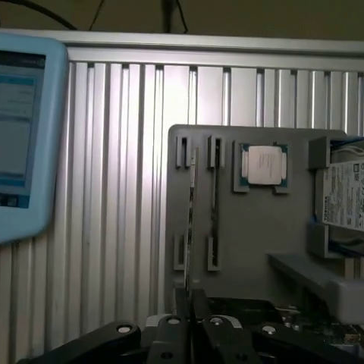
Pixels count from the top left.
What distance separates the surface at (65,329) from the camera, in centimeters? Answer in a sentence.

Measured from the camera, the surface at (65,329) is 33.0 cm away.

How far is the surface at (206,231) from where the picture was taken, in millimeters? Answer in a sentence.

The range from the camera to the surface at (206,231) is 339 mm.

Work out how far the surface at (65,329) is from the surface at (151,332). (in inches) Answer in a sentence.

Measured point to point, the surface at (65,329) and the surface at (151,332) are 11.1 in apart.

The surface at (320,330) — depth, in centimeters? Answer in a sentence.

Seen from the camera, the surface at (320,330) lies at a depth of 28.6 cm.

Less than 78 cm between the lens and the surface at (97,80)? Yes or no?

Yes

